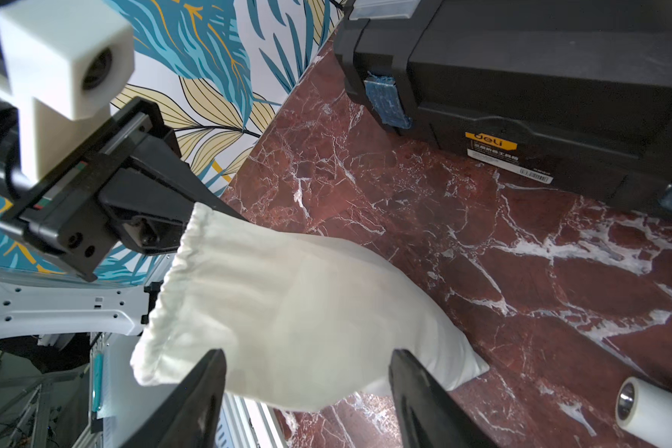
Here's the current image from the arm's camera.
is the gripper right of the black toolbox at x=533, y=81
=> no
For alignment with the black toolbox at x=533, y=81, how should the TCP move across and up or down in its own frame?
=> right: 15.8 centimeters, then up: 8.7 centimeters
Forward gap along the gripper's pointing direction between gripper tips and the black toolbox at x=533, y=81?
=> 13.8 centimeters
